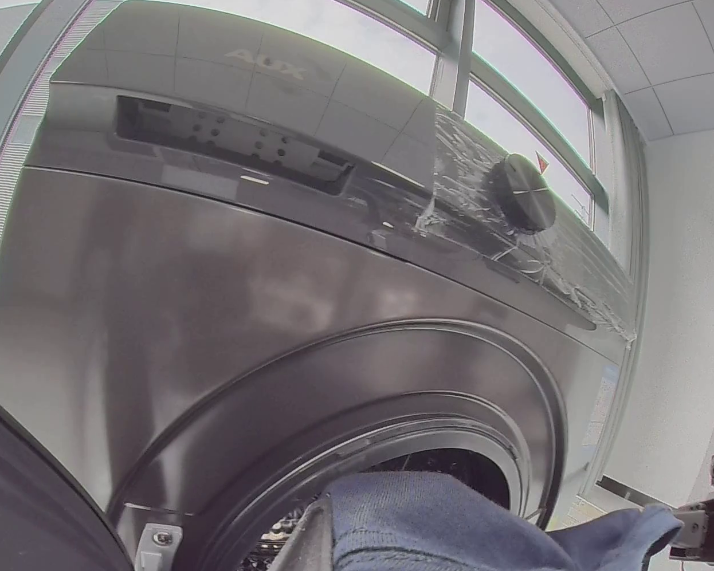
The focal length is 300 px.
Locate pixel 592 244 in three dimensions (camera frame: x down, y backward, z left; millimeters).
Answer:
(-53, -272, -246)

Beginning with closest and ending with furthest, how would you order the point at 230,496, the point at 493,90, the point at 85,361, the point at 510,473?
the point at 85,361 < the point at 230,496 < the point at 510,473 < the point at 493,90

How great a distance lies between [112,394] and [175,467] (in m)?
0.051

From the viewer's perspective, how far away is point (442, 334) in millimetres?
187

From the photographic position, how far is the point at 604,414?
0.302m

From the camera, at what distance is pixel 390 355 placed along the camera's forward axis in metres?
0.173

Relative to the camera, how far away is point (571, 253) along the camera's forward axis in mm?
241

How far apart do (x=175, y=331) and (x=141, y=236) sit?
4.7 centimetres

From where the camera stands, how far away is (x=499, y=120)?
4.381 ft

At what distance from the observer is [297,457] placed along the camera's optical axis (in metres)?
0.148

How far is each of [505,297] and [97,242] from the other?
9.63 inches

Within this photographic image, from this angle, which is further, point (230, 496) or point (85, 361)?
point (230, 496)

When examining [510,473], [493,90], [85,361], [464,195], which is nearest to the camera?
[85,361]

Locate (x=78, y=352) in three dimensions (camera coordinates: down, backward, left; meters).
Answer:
(0.025, -0.103, 0.131)

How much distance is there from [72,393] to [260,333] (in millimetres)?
102

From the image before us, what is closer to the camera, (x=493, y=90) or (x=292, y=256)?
(x=292, y=256)

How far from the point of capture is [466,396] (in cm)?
20.3

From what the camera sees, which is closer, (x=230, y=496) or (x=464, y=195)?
(x=230, y=496)

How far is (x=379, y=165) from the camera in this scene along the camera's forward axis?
15.5 cm

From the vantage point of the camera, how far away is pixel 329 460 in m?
0.153

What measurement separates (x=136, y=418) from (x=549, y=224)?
28.9 cm

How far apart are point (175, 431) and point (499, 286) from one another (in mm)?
219

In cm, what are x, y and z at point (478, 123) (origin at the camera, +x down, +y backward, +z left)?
(-75.2, -126.4, -54.9)
